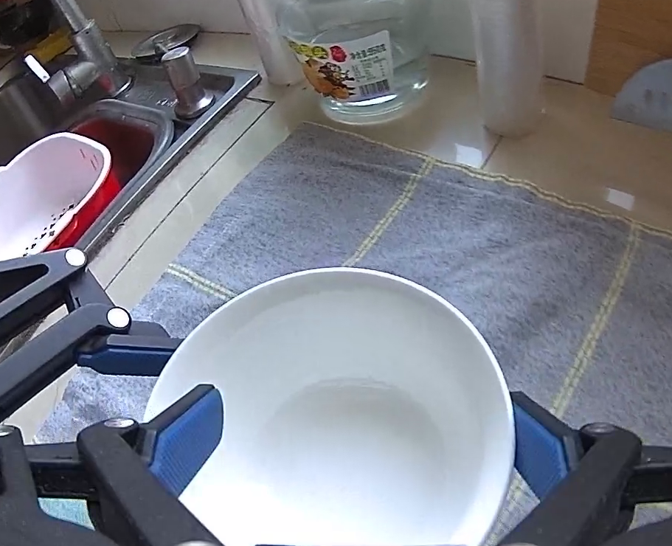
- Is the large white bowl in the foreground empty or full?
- It appears empty.
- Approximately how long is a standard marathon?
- A standard marathon is approximately 42.2 kilometres long.
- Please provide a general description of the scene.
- The photo shows a kitchen counter on which a robotic or hand-held gripper is positioned around a white bowl above a grey cloth with yellow lines. A metal sink with a white and red basket is at the left. A clear container bearing a colourful label stands at the back of the counter.
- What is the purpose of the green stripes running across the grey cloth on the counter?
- The stripes on the grey cloth are yellow rather than green, and they appear to be decorative.
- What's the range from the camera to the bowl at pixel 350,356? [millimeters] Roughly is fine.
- 159 mm.
